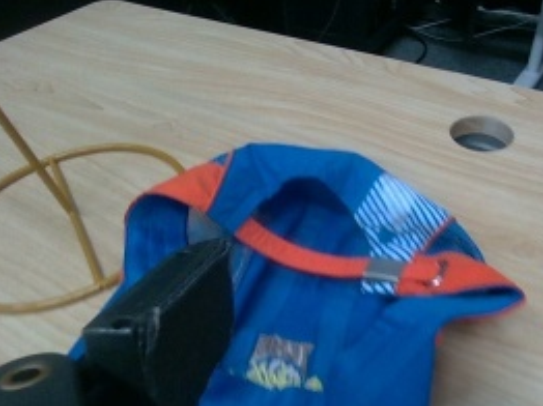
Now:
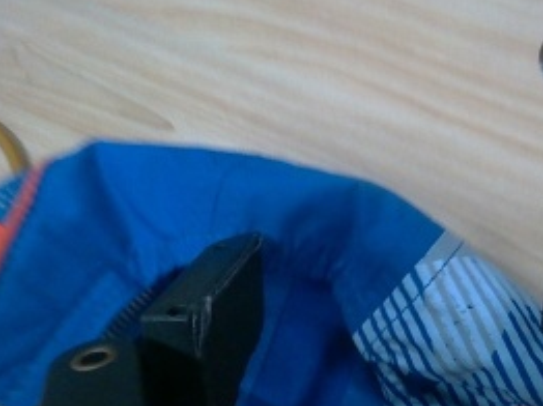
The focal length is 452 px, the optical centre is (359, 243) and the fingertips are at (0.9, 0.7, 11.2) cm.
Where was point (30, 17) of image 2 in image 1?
[177, 109]
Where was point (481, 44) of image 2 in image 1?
[421, 125]
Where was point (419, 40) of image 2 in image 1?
[390, 123]
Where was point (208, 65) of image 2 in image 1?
[278, 131]
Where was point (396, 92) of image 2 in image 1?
[377, 144]
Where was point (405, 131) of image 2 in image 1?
[381, 160]
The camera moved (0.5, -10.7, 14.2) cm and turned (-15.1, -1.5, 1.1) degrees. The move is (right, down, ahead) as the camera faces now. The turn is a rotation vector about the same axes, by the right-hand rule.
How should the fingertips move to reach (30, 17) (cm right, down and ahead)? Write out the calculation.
In image 1: (177, 109)
Lens distortion: small
With the camera's turn undone = (177, 109) rotated by (15.1, 1.5, -1.1) degrees = (165, -29)
Parallax in x = 165 - 30 = 135 px
Pixels from centre = 165 - 359 = -194 px
Depth = (focal length * move right - pixels from centre * move ahead) / parallax = (452 * 0.5 - (-194) * 14.2) / 135 = (226 - (-2754.8)) / 135 = 2980.8 / 135 = 22.1 cm
Right of the camera ≈ -16.3 cm
Down from the camera ≈ -11.2 cm
From the fingertips = (right, down, depth) - fingertips = (-16.3, -11.2, 22.1) - (0.9, 0.7, 11.2) = (-17.2, -11.9, 10.9) cm
Would closing now pinch that exact spot? no
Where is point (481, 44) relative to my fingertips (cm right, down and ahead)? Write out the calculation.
In image 1: (421, 125)
Lens distortion: small
With the camera's turn undone = (421, 125) rotated by (15.1, 1.5, -1.1) degrees = (437, -18)
Parallax in y = -18 - 44 = -62 px
Pixels from centre = -18 - 243 = -261 px
Depth = (focal length * move down - pixels from centre * move ahead) / parallax = (452 * (-10.7) - (-261) * 14.2) / (-62) = (-4836.4 - (-3706.2)) / (-62) = -1130.2 / (-62) = 18.2 cm
Right of the camera = (x - centre x) * depth / focal length = (481 - 359) * 18.2 / 452 = 4.9 cm
Down from the camera = (y - centre y) * depth / focal length = (44 - 243) * 18.2 / 452 = -8.0 cm
From the fingertips = (right, down, depth) - fingertips = (4.9, -8.0, 18.2) - (0.9, 0.7, 11.2) = (4.0, -8.7, 7.0) cm
Would closing now pinch that exact spot? no
